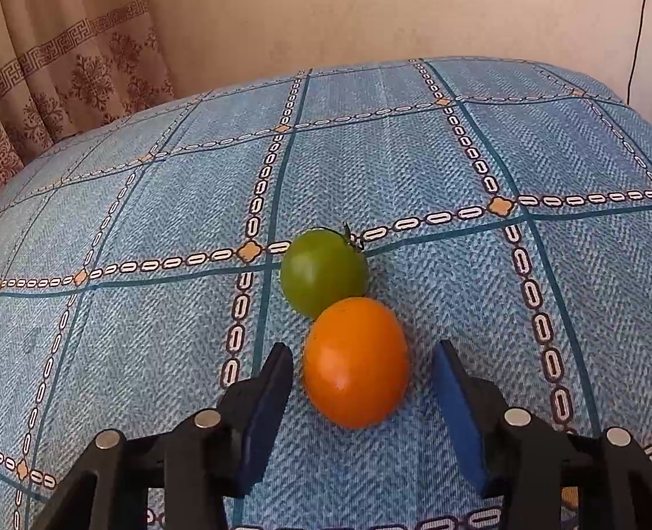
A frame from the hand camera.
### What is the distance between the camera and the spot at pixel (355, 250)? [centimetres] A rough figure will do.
Looks like 13 cm.

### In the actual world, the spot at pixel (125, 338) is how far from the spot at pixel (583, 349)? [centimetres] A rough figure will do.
Just about 21 cm.

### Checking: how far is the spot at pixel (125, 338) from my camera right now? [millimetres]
It's about 159 mm away.

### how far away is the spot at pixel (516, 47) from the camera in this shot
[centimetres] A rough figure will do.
That's 76 cm.

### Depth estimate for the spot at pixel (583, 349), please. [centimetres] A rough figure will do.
Approximately 11 cm.

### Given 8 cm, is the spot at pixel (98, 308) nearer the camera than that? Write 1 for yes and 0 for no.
0

